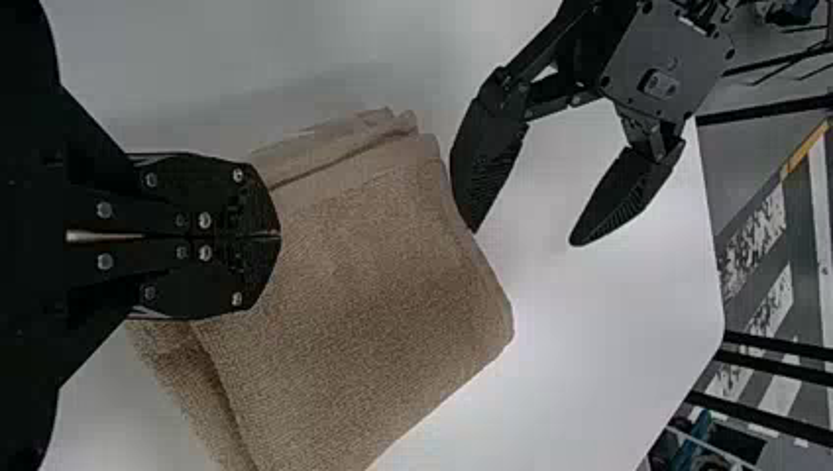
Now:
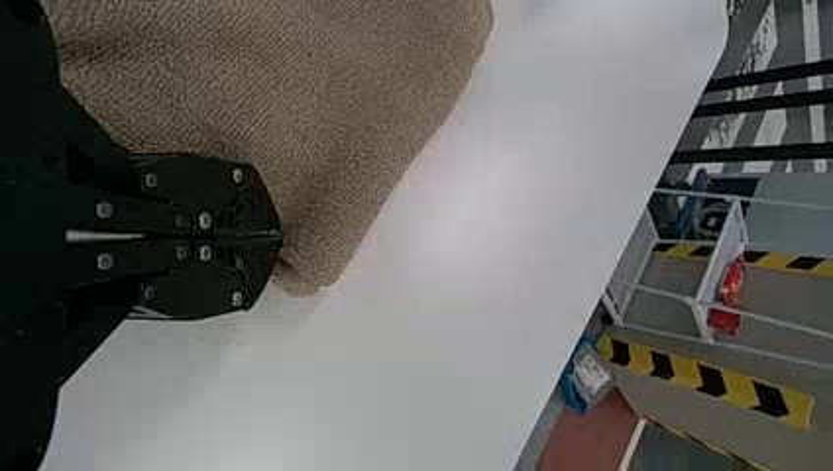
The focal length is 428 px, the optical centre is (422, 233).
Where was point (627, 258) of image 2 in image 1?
out of view
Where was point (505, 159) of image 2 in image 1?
[479, 443]
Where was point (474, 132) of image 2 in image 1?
[455, 416]
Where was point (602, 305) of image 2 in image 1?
out of view
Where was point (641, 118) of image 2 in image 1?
[624, 409]
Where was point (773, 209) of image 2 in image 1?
out of view
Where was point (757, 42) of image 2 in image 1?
[771, 296]
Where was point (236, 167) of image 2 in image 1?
on the gripper
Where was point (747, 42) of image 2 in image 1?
[762, 294]
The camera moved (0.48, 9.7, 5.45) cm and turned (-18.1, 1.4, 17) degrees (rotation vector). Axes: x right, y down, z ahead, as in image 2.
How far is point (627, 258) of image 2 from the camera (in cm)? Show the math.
In image 1: out of view, so can't triangulate
Estimated depth ≈ 204.2 cm
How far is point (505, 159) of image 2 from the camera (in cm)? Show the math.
In image 1: (479, 443)
Lens distortion: small
With the camera's turn undone = (479, 443) rotated by (18.1, -1.4, -17) degrees = (499, 273)
Parallax in y = 273 - 159 = 114 px
Pixels from centre = 273 - 233 = 40 px
Depth = (focal length * move down - pixels from centre * move ahead) / parallax = (428 * 9.7 - 40 * 5.45) / 114 = (4151.6 - 218) / 114 = 3933.6 / 114 = 34.5 cm
